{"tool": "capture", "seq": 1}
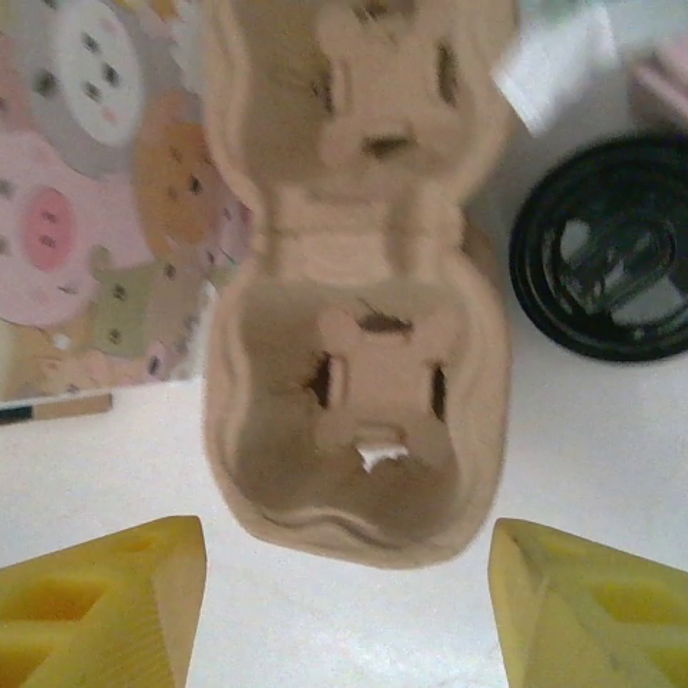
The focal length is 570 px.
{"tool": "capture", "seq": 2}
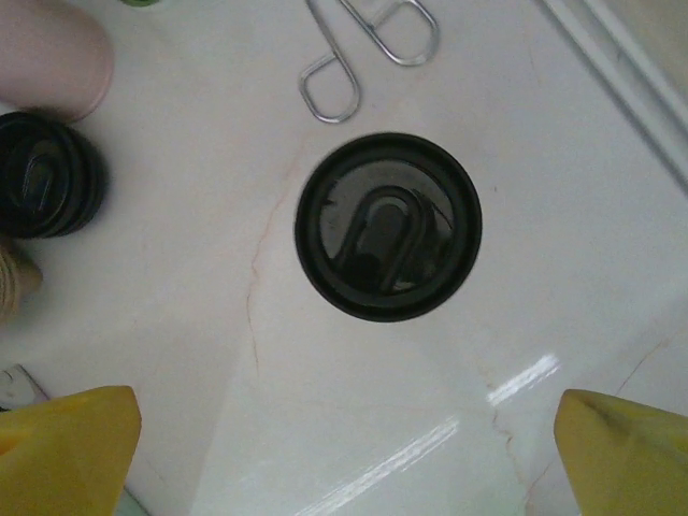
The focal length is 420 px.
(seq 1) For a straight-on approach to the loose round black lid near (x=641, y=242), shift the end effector 12 cm to the right and 1 cm up.
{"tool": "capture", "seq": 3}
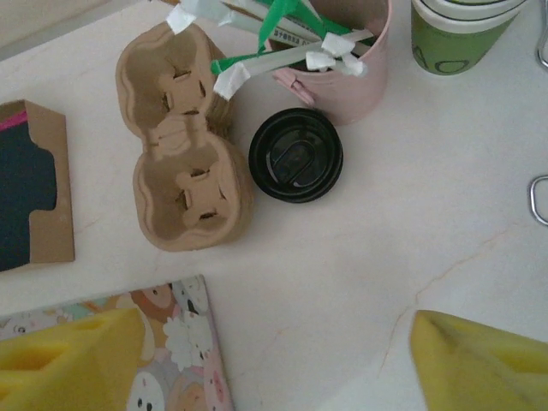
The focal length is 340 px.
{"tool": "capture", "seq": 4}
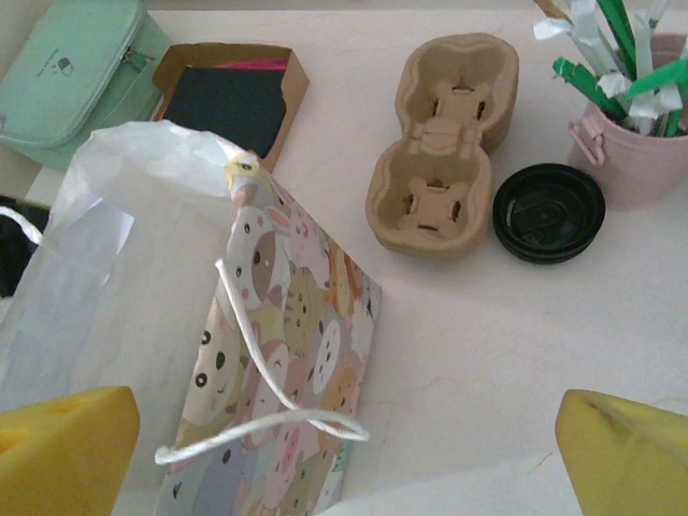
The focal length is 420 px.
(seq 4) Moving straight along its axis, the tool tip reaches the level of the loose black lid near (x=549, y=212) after 29 cm.
